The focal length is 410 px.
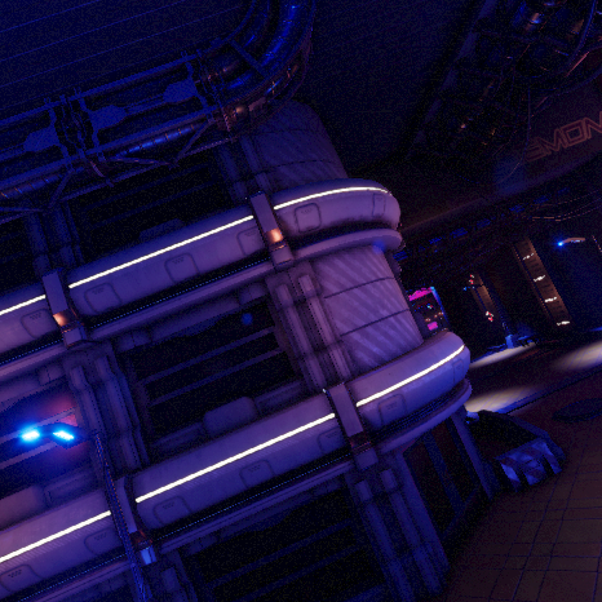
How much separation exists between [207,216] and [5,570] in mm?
8339

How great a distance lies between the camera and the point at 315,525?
9.55m

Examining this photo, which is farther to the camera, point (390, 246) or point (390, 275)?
point (390, 246)

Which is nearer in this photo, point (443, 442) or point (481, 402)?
point (443, 442)

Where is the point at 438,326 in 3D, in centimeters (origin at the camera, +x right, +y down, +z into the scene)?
(2269, 404, 6822)

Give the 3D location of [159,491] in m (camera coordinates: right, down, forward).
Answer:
(-2.84, 3.81, 8.46)

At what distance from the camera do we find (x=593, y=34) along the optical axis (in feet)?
36.1

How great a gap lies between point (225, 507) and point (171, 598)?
2321 millimetres

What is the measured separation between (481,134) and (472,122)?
3.54 feet

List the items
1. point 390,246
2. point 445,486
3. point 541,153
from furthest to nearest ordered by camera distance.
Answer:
point 541,153
point 390,246
point 445,486

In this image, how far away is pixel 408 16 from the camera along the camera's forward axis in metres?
10.6

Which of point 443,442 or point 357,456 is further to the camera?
point 443,442

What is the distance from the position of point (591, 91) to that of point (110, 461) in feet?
83.5

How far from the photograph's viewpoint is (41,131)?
7021 mm

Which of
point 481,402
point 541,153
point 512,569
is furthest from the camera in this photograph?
point 481,402

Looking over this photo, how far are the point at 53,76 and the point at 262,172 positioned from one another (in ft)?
15.5

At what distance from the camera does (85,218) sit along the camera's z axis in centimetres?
1051

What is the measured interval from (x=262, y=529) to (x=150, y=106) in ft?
29.4

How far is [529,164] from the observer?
19.1 metres

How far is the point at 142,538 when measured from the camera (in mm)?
8310

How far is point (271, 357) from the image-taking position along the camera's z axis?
10.1 meters

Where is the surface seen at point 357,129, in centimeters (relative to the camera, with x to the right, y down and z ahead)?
(212, -647, 1536)

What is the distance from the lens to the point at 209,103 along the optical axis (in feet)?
24.2
